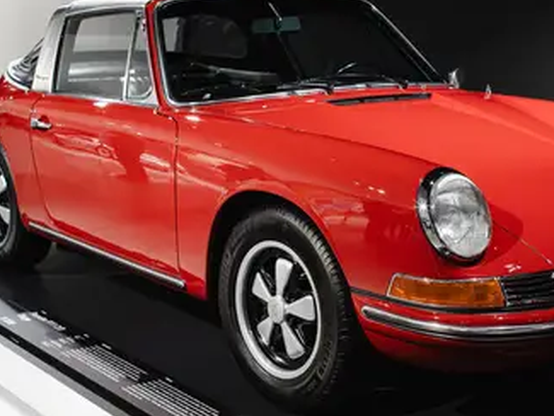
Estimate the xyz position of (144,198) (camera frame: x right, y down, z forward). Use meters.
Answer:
(-0.43, -0.03, 2.96)

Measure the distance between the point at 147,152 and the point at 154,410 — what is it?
85 cm

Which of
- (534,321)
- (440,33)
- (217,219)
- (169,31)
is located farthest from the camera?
(440,33)

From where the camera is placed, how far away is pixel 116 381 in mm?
2721

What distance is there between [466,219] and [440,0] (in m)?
3.94

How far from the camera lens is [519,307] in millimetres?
2065

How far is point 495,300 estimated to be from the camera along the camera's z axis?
2070 millimetres

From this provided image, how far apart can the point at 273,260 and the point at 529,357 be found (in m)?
0.79

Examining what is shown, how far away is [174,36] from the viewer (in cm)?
325

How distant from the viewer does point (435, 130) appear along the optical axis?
2638mm

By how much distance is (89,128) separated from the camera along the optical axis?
3.25 meters

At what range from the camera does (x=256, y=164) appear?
98.3 inches

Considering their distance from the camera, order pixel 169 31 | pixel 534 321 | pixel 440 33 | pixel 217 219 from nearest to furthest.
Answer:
pixel 534 321 → pixel 217 219 → pixel 169 31 → pixel 440 33

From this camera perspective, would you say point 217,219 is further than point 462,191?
Yes

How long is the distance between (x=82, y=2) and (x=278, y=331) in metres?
1.81

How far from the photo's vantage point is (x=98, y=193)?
3207mm

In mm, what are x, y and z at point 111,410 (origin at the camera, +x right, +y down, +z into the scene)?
(-462, 568, 2598)

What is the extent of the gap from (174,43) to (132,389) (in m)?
1.26

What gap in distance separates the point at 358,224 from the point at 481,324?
15.2 inches

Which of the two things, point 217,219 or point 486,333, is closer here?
point 486,333

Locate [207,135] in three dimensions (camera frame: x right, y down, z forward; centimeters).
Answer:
(-21, -22, 271)

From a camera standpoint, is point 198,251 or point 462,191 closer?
point 462,191

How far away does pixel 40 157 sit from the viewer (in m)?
3.56
